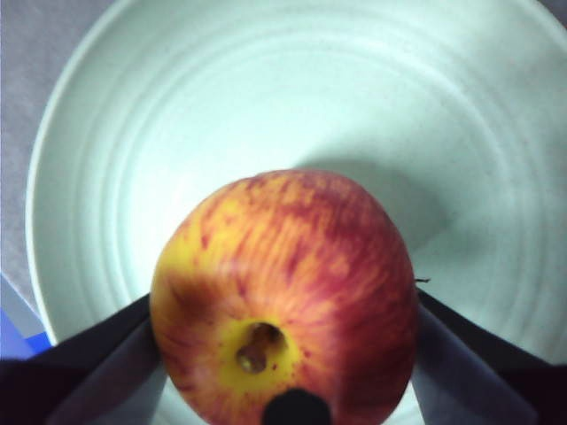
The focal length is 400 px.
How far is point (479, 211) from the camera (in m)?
0.13
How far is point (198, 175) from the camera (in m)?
0.15
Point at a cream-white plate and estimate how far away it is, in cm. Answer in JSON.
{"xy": [431, 101], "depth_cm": 12.9}
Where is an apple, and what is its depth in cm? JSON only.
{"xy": [284, 289], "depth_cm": 7.8}
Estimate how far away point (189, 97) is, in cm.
14.8
